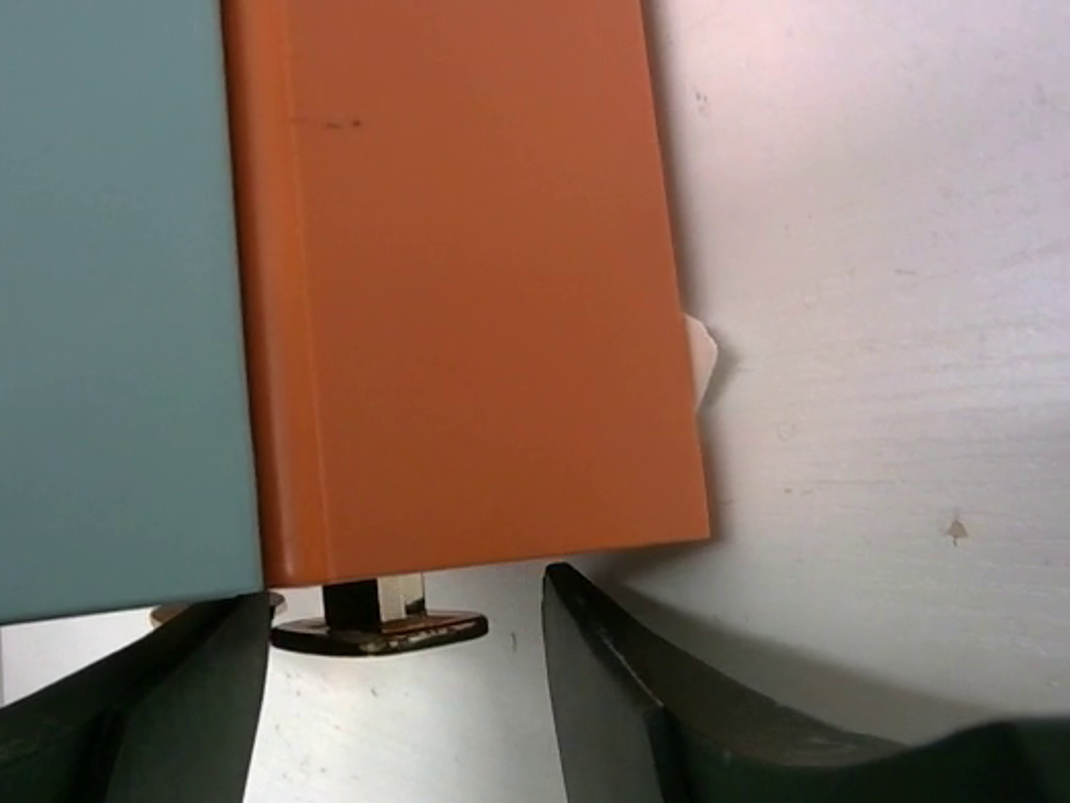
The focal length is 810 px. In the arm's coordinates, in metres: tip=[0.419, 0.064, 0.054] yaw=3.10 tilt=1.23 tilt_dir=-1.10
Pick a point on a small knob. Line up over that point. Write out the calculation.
Small knob: pixel (380, 628)
Spot straight below the gripper: (517, 578)
Gap right in the picture ≈ 0.022 m, after correcting for the viewing angle (in raw pixels, the point is left of the landing spot)
Gap up in the picture ≈ -0.006 m
Picture right, in the arm's axes = (cos(yaw), sin(yaw)) = (cos(3.10), sin(3.10)) = (-0.999, 0.042)
Picture up, in the arm's axes = (-sin(yaw), cos(yaw)) = (-0.042, -0.999)
Move = gap right × picture right + gap up × picture up = 0.022 × (-0.999, 0.042) + (-0.006) × (-0.042, -0.999) = (-0.022, 0.007) m
Goal = tip + move = (0.419, 0.064) + (-0.022, 0.007) = (0.397, 0.071) m
Distance to move = √((-0.022)² + 0.007²) = 0.023 m
Lined up already (within 0.02 m)? 0.023 ≥ 0.02, so no
